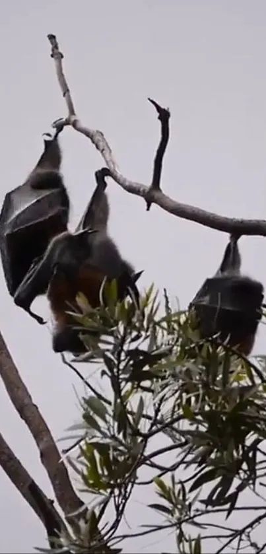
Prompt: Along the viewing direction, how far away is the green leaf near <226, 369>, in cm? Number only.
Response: 181.9

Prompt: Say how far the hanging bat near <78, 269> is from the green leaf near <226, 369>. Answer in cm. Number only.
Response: 46.3

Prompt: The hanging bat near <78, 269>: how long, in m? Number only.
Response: 0.313

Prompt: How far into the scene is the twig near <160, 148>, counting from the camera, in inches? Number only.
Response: 77.3

